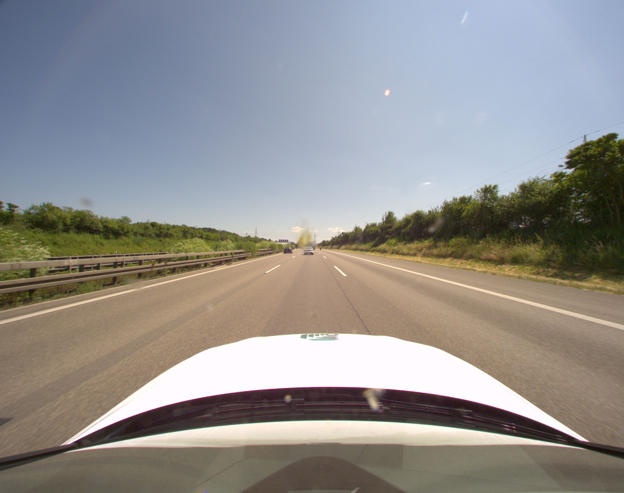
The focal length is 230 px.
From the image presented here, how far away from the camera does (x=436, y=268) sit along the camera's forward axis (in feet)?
49.0

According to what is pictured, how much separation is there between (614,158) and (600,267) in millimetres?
6057

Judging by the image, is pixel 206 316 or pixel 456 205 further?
pixel 456 205

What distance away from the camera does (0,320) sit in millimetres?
5155

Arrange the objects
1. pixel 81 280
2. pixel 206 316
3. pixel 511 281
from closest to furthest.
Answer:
pixel 206 316 → pixel 81 280 → pixel 511 281

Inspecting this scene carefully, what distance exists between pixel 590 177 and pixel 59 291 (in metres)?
25.8

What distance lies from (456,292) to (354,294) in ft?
10.8

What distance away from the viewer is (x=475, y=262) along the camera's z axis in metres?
17.4

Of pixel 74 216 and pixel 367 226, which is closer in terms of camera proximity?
pixel 74 216

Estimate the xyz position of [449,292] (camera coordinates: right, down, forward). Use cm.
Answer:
(427, 149, 749)

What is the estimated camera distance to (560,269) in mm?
11683

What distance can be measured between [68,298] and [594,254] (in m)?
20.3

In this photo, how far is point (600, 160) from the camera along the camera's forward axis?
468 inches

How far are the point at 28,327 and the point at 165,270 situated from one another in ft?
23.8

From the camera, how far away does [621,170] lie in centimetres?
1186

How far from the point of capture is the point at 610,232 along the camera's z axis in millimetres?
11521

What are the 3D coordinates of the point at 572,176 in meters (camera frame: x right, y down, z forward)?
(13.92, -3.68, 12.71)

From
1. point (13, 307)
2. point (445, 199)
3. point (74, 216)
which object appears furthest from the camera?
point (74, 216)

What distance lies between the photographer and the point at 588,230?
42.0 ft

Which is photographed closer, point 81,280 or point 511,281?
point 81,280

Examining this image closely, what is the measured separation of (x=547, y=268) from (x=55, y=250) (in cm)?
4558

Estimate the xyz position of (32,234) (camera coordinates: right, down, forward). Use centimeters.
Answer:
(-3336, -126, 2740)

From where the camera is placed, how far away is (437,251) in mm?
24144
